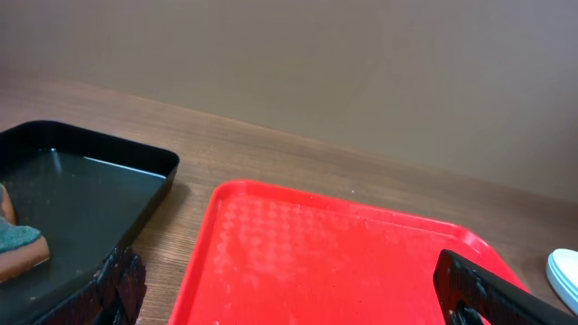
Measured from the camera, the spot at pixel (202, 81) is 0.562 m away.
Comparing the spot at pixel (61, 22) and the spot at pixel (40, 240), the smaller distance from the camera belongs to the spot at pixel (40, 240).
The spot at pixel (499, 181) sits 0.700 m from the camera.
